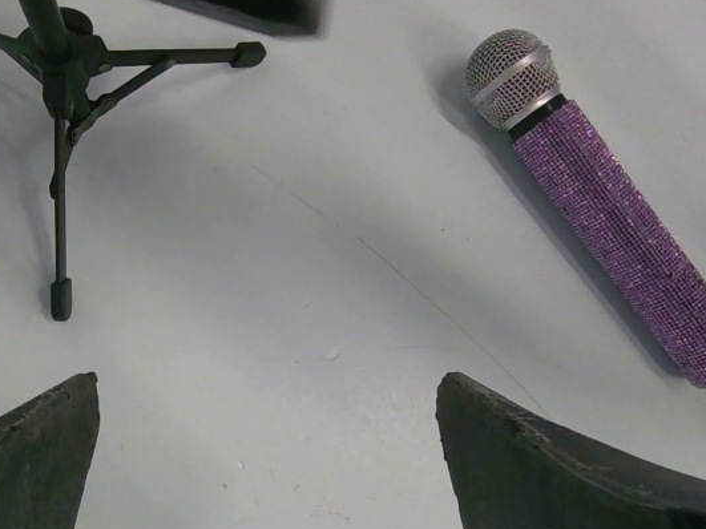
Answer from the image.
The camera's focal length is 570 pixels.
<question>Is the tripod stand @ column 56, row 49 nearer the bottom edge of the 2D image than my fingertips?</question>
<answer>no</answer>
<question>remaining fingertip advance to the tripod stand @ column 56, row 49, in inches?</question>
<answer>6.7</answer>
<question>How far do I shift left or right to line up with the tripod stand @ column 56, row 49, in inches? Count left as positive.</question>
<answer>3.7</answer>
